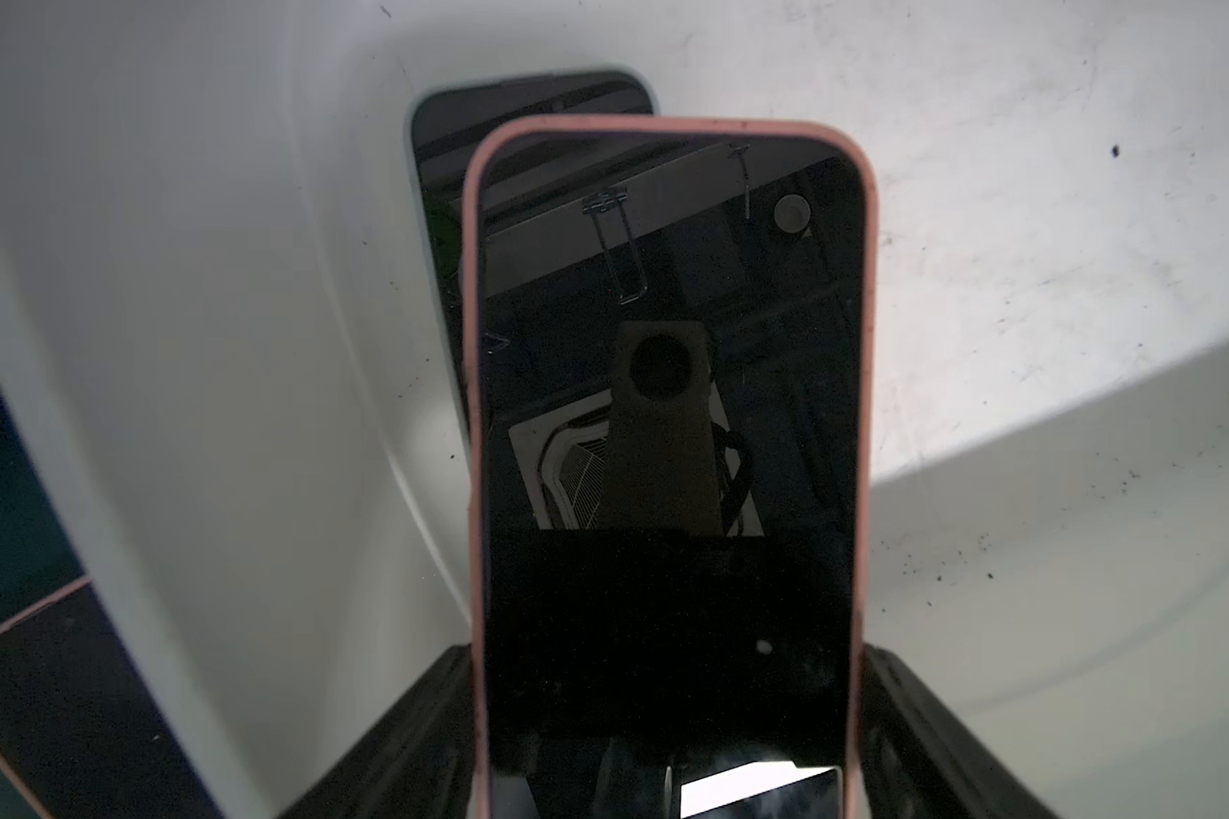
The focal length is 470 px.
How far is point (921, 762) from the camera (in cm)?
7.2
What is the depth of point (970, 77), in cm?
14.7
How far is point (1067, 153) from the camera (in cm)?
15.3
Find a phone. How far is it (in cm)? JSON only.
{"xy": [669, 244], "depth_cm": 8.8}
